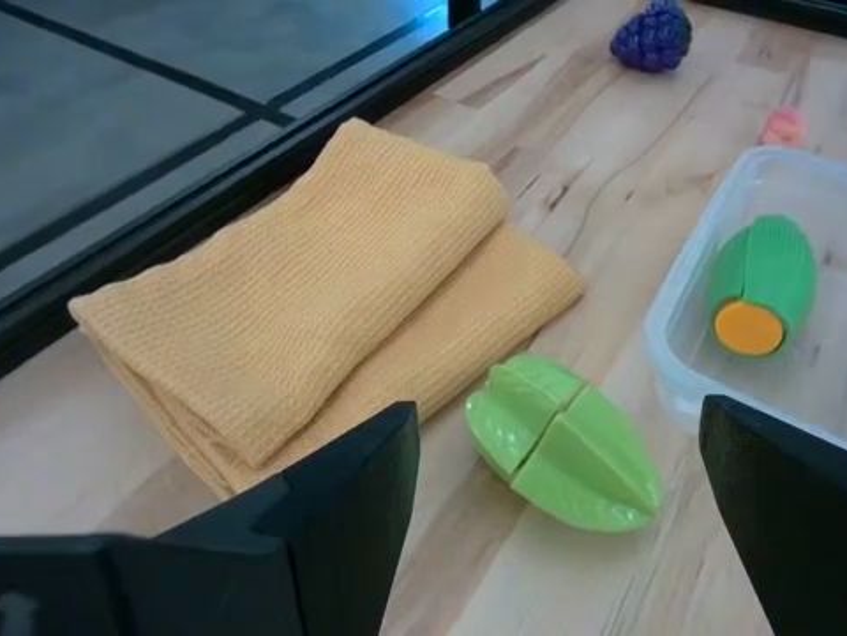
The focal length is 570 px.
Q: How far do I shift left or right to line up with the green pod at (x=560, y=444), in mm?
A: 9 mm right
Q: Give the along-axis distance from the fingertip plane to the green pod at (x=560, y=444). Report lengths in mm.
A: 78 mm
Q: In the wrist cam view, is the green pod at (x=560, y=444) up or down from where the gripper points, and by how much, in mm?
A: 53 mm down
